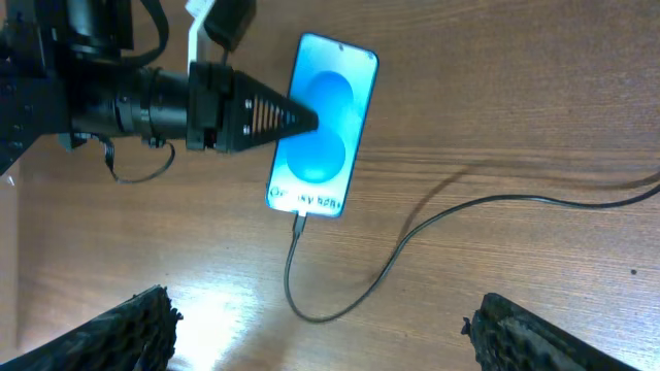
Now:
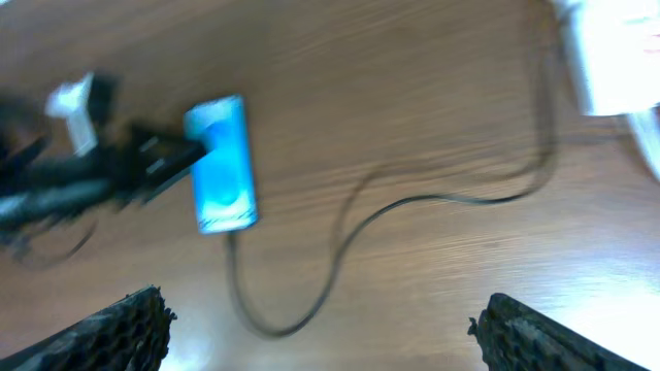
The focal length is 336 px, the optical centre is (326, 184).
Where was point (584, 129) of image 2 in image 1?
out of view
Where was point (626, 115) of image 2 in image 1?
out of view
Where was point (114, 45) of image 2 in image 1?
out of view
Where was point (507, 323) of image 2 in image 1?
on the gripper
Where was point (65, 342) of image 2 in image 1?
on the gripper
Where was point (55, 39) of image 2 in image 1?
out of view
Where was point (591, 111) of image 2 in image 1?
out of view
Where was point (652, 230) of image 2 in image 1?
out of view
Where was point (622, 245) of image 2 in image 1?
out of view
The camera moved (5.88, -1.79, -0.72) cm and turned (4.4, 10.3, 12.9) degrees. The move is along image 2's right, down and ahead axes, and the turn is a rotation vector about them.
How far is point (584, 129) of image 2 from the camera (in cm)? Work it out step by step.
Match in image 1: out of view, so can't triangulate
Depth by eye: about 31.2 cm
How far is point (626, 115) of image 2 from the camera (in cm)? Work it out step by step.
Match in image 1: out of view, so can't triangulate
Depth by eye: about 30.2 cm
